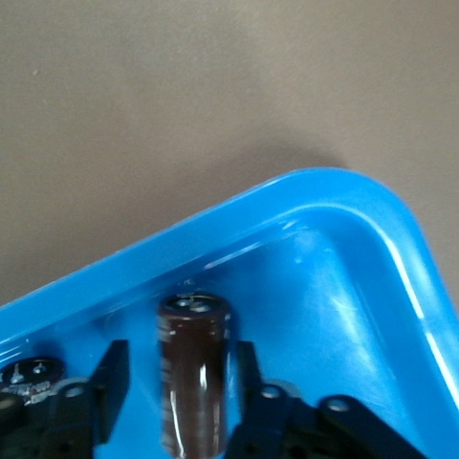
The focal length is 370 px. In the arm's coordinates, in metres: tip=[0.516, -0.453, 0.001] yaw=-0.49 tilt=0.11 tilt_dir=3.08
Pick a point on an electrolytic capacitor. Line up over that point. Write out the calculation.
Electrolytic capacitor: pixel (194, 368)
Spot straight below the gripper: (181, 373)
Error right in the image: about 0.010 m
Error up in the image: about 0.018 m
Image right, in the arm's axes = (cos(yaw), sin(yaw)) = (cos(-0.49), sin(-0.49)) = (0.882, -0.471)
Image up, in the arm's axes = (-sin(yaw), cos(yaw)) = (0.471, 0.882)
Move = error right * image right + error up * image up = 0.010 * (0.882, -0.471) + 0.018 * (0.471, 0.882) = (0.017, 0.011) m
New position = tip + move = (0.516, -0.453) + (0.017, 0.011) = (0.533, -0.442) m
Distance to move = sqrt(0.017^2 + 0.011^2) = 0.02025 m
Lined up to begin with (within 0.02 m)? 0.02025 >= 0.02, so no
